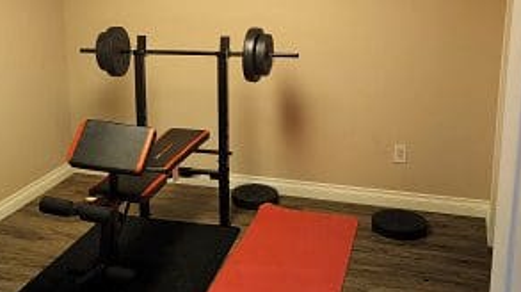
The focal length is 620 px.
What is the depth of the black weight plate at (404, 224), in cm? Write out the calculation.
Opposite edges: (370, 220), (430, 229)
True span ≈ 35.2 cm
Span in the image = √((430 - 370)² + (229 - 220)²) = 61 px
Depth = focal length · true span / span in the image = 620 · 35.2 / 61 = 357.8 cm
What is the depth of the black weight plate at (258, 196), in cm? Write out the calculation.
Opposite edges: (231, 196), (280, 196)
True span ≈ 32.1 cm
Span in the image = 280 - 231 = 49 px
Depth = focal length · true span / span in the image = 620 · 32.1 / 49 = 406.2 cm
